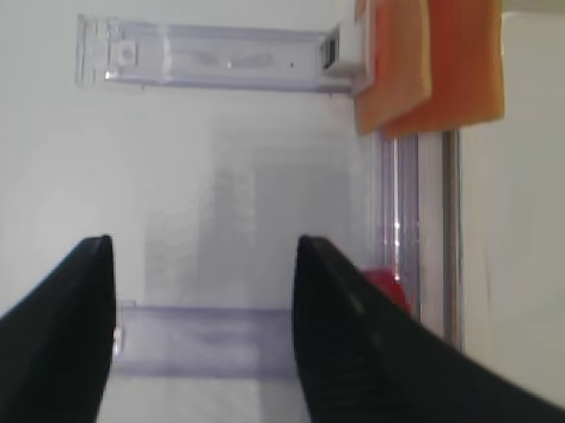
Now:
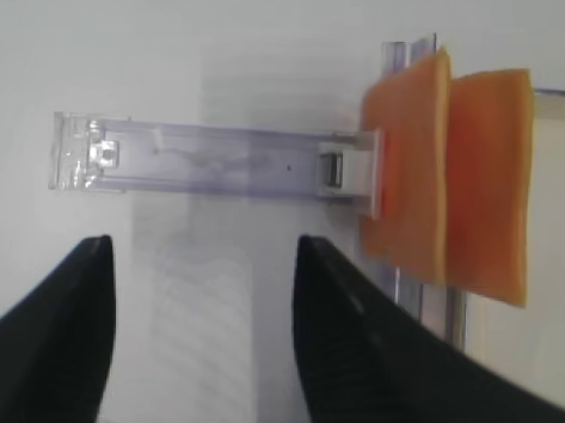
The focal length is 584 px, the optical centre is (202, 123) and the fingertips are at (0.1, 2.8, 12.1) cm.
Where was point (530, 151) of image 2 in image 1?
out of view
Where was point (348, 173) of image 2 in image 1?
[344, 46]
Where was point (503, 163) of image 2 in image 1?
[478, 0]
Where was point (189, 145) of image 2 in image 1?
[200, 45]
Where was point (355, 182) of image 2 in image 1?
[351, 51]
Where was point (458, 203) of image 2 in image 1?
[442, 52]
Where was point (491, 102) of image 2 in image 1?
out of view
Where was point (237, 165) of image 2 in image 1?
[244, 62]
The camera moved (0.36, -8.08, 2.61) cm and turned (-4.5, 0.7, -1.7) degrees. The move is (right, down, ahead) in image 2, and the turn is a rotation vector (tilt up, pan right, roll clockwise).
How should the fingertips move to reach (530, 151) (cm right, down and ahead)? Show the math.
In image 1: out of view, so can't triangulate
Estimated depth ≈ 20.7 cm
Right of the camera = (x - centre x) · depth / focal length = (530 - 202) · 20.7 / 584 = 11.6 cm
Down from the camera = (y - centre y) · depth / focal length = (151 - 123) · 20.7 / 584 = 1.0 cm
From the fingertips = (right, down, depth) - fingertips = (11.6, 1.0, 20.7) - (0.1, 2.8, 12.1) = (11.5, -1.8, 8.6) cm
Would the fingertips close on that exact spot? no
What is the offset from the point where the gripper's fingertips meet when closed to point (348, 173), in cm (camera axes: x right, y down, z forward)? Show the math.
In image 1: (344, 46)
Lens distortion: small
With the camera's turn undone = (344, 46) rotated by (4.5, -0.7, 1.7) degrees = (341, 3)
Disparity in y = 3 - 173 = -170 px
Pixels from centre = 3 - 123 = -120 px
Depth = (focal length · move down - pixels from centre · move ahead) / disparity = (584 · (-8.08) - (-120) · 2.61) / (-170) = (-4718.72 - (-313.2)) / (-170) = -4405.52 / (-170) = 25.9 cm
Right of the camera = (x - centre x) · depth / focal length = (348 - 202) · 25.9 / 584 = 6.5 cm
Down from the camera = (y - centre y) · depth / focal length = (173 - 123) · 25.9 / 584 = 2.2 cm
From the fingertips = (right, down, depth) - fingertips = (6.5, 2.2, 25.9) - (0.1, 2.8, 12.1) = (6.4, -0.6, 13.8) cm
Would the fingertips close on that exact spot? no
